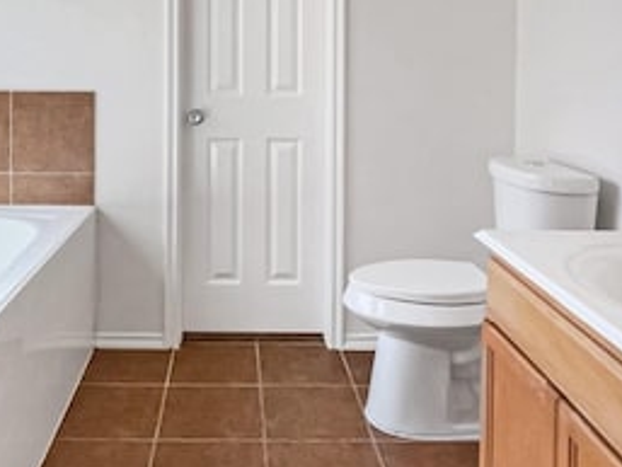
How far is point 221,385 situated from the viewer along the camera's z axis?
9.37 ft

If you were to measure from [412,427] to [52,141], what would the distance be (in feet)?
5.52

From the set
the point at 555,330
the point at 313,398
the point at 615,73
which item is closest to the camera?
the point at 555,330

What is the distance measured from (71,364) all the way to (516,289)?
5.37ft

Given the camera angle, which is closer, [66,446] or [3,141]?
[66,446]

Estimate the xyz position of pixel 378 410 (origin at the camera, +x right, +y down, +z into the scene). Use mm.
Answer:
(204, 546, 2613)

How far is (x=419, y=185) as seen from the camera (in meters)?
3.12

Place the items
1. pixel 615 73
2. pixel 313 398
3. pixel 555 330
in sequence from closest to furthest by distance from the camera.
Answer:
pixel 555 330 < pixel 615 73 < pixel 313 398

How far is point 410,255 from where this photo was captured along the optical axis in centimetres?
317

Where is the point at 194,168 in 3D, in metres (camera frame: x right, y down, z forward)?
(-0.48, -0.27, 3.11)

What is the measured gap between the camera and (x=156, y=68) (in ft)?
9.59

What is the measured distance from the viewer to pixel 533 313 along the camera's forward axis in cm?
158

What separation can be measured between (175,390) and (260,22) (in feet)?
4.73

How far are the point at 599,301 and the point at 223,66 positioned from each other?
2.04 m

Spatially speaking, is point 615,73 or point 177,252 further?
point 177,252

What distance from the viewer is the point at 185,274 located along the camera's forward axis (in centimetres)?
319

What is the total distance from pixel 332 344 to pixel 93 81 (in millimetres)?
1431

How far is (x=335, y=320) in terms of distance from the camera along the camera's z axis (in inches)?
126

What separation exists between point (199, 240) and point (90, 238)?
0.45 metres

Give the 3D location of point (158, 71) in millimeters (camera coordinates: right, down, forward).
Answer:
(-605, -641, 2926)

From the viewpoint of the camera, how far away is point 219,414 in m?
2.63

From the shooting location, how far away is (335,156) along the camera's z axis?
3.05m
